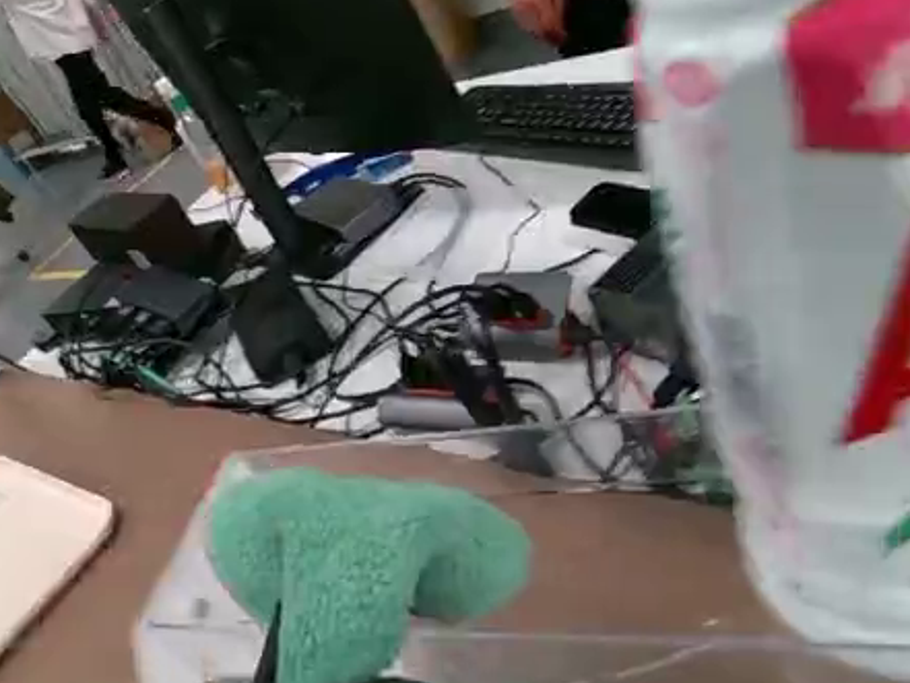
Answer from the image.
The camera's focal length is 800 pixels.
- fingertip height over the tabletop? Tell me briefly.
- The fingertips are 27 centimeters off the tabletop.
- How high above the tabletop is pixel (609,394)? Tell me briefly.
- Pixel (609,394) is 0 centimeters above the tabletop.
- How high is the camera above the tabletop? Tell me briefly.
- The lens's height over the tabletop is 39 centimeters.
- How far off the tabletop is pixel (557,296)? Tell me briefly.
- Pixel (557,296) is 3 centimeters above the tabletop.
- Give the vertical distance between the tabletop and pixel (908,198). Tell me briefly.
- Measured up from the tabletop, pixel (908,198) is at 31 centimeters.
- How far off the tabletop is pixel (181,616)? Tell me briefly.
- Relative to the tabletop, the height of pixel (181,616) is 21 centimeters.
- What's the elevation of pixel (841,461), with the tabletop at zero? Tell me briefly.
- Measured up from the tabletop, pixel (841,461) is at 26 centimeters.
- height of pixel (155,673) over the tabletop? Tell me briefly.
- Pixel (155,673) is 20 centimeters above the tabletop.
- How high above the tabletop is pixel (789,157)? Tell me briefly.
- Measured up from the tabletop, pixel (789,157) is at 32 centimeters.
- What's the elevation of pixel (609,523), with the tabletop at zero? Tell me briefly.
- Relative to the tabletop, the height of pixel (609,523) is 0 centimeters.
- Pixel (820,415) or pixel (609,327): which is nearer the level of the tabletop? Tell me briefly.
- Of pixel (820,415) and pixel (609,327), pixel (609,327) is lower.
